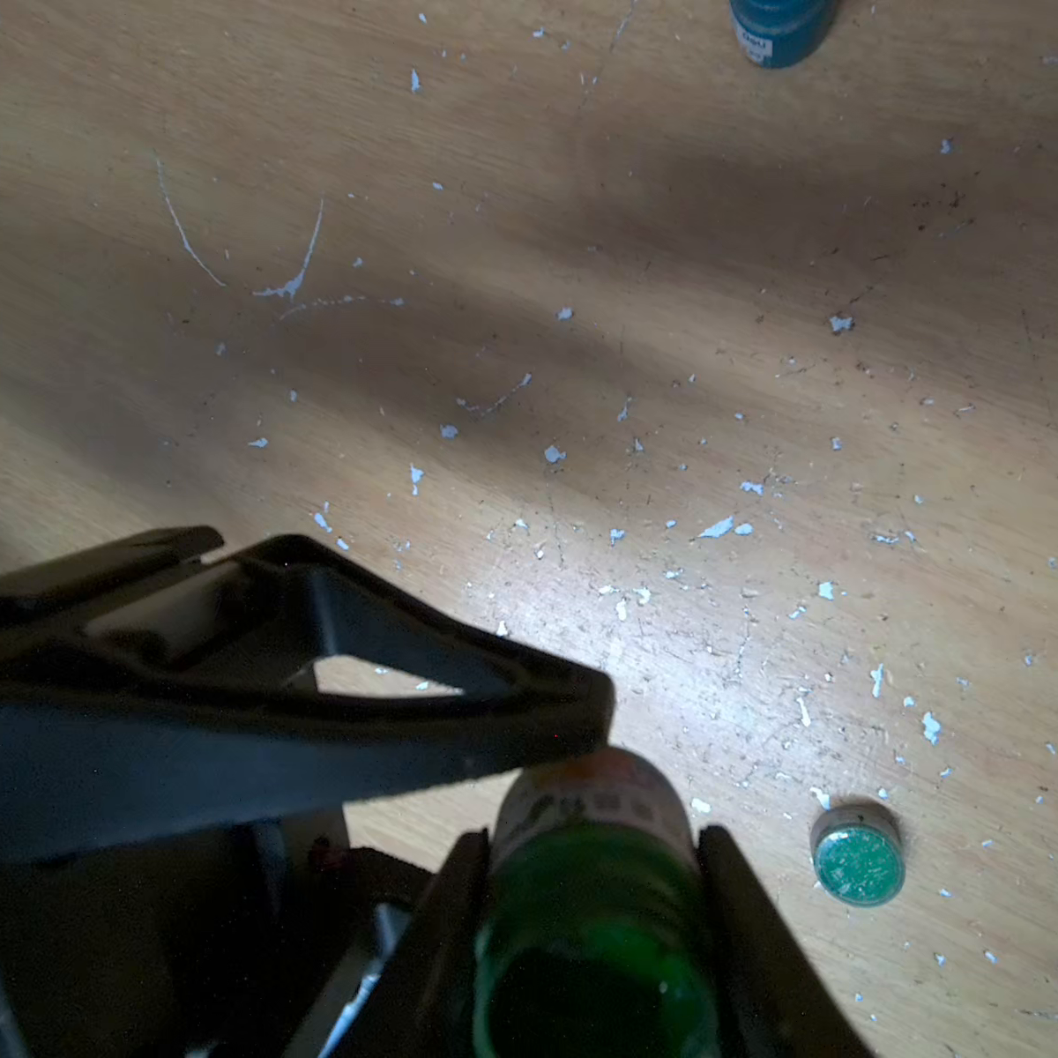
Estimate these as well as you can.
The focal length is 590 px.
- After a horizontal flip of the image, would the open jar at (x=592, y=924) sit on the left side of the lid at (x=856, y=860)?
- No
- If the lid at (x=856, y=860) is struck on the side facing toward the open jar at (x=592, y=924), which way does it get knocked from the camera's view, left or right?
- Right
